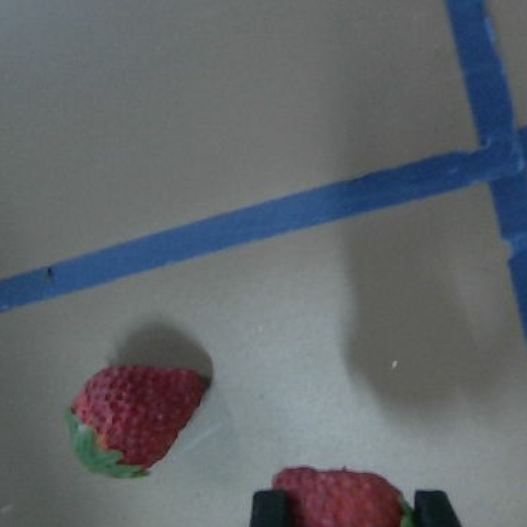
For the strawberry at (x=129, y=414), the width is 3.0 centimetres.
